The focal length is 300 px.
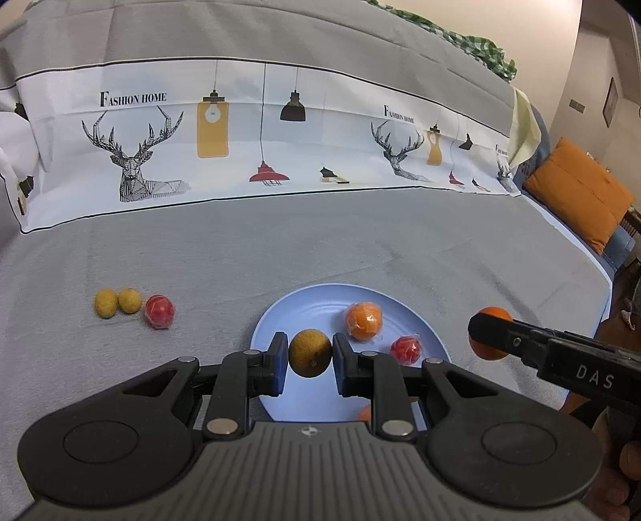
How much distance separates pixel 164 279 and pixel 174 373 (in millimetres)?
262

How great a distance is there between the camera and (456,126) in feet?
2.539

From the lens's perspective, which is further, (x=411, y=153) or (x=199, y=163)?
(x=411, y=153)

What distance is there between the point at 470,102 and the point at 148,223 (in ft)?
3.187

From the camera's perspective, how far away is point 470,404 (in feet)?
0.210

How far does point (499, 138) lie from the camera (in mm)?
918

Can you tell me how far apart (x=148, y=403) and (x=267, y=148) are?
0.574 metres

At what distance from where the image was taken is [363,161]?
0.675 meters

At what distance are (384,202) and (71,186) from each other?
59.2cm

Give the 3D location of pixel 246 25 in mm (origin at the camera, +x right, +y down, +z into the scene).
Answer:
(-128, -467, 425)

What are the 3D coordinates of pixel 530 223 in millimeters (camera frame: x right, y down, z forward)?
(693, -141, 756)

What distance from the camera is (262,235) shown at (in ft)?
1.348

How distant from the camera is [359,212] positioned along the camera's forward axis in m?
0.519

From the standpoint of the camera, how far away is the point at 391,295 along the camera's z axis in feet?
1.223

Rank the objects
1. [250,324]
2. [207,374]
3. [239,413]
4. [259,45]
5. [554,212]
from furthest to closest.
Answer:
[554,212]
[259,45]
[250,324]
[207,374]
[239,413]

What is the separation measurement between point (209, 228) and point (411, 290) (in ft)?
0.951

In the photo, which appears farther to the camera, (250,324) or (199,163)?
(199,163)

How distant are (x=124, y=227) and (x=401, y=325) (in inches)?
15.10

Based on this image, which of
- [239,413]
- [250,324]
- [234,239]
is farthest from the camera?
[234,239]

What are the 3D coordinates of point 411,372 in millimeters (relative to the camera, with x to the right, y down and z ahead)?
(35, 37, 96)

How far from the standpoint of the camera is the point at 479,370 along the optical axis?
29.4cm

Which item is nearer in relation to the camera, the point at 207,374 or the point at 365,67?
the point at 207,374

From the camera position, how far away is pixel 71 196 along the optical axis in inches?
14.50
